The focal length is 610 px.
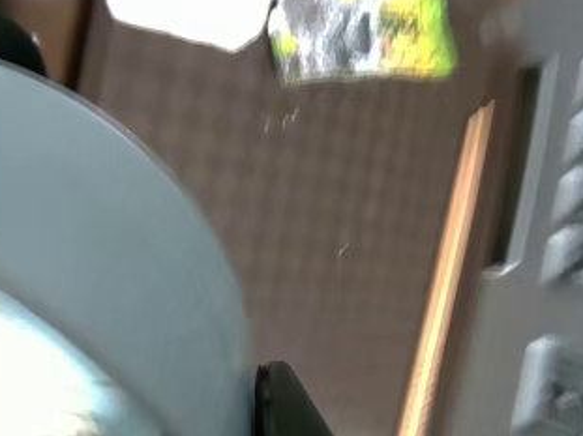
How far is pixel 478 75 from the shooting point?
1.377ft

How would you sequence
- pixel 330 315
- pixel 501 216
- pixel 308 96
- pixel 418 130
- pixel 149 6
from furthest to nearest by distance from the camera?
pixel 501 216 > pixel 418 130 > pixel 330 315 > pixel 308 96 > pixel 149 6

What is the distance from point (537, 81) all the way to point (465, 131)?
60mm

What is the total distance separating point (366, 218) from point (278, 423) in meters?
0.30

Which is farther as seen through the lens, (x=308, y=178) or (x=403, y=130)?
(x=403, y=130)

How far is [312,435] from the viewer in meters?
0.07

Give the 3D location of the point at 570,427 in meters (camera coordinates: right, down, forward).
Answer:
(0.165, 0.124, 0.383)

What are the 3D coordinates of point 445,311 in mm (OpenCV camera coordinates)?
(103, 63, 425)

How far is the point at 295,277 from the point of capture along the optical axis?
0.34 meters

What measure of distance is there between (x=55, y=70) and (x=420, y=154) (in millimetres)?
236

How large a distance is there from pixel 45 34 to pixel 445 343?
1.056 feet

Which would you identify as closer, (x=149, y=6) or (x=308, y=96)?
(x=149, y=6)

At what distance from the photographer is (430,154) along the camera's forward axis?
398 millimetres

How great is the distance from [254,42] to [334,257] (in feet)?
0.43

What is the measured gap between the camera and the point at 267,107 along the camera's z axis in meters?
0.31

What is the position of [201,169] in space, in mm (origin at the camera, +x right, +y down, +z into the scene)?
(-44, -24, 290)

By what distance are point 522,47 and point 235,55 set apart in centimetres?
23.6

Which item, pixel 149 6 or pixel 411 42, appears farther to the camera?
pixel 411 42

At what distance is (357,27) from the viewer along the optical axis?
0.33 meters

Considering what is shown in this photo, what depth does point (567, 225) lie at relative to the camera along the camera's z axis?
1.317 feet

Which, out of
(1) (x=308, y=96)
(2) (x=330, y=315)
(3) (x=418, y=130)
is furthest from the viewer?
(3) (x=418, y=130)

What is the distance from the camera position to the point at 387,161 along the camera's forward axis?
1.224 feet

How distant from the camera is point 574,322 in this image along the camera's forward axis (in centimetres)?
38.7
